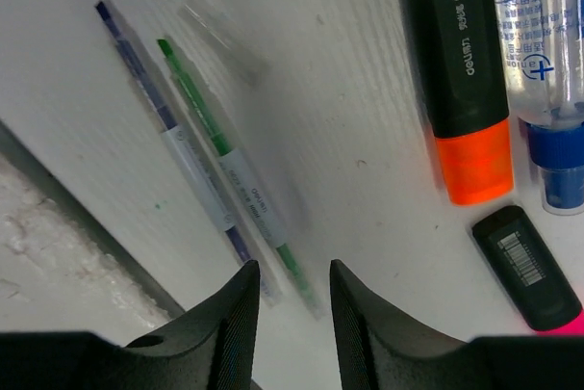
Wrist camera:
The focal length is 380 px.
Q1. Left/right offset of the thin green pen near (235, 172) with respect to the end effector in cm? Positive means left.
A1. 2.4

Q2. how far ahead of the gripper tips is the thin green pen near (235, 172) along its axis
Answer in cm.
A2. 2.9

